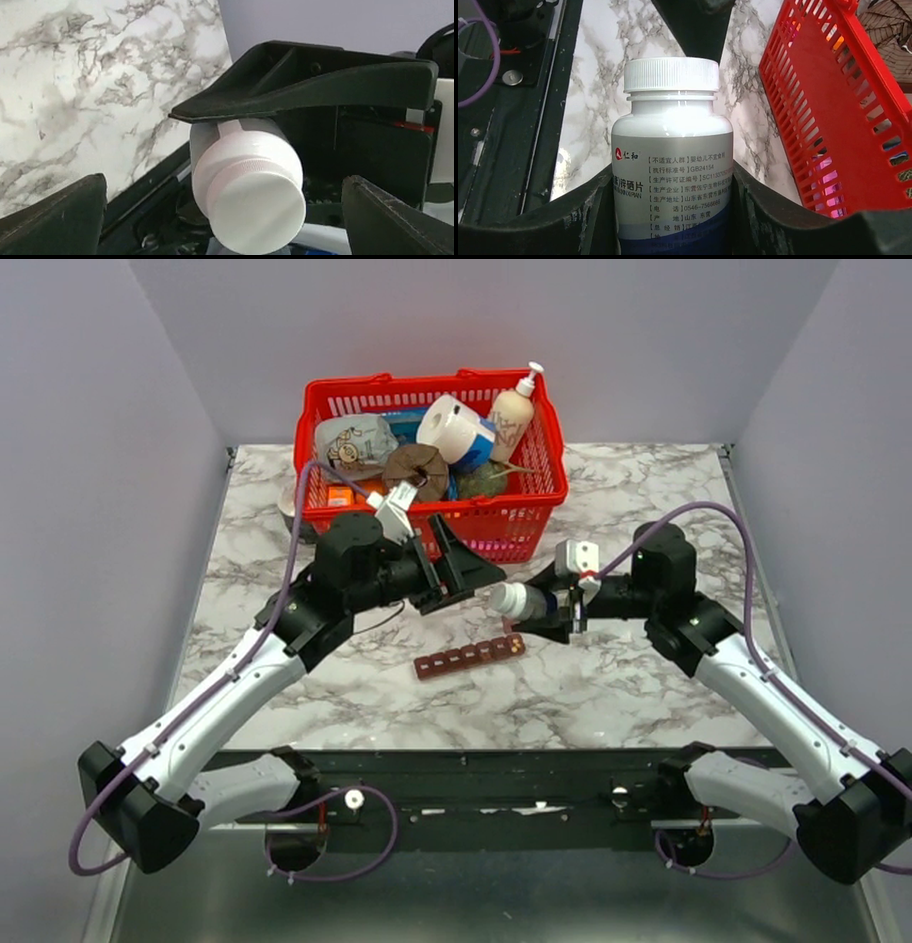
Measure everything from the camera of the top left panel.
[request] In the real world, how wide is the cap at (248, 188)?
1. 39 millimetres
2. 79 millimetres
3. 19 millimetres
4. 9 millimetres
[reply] 1
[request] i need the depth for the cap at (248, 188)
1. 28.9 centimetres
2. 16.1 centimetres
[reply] 2
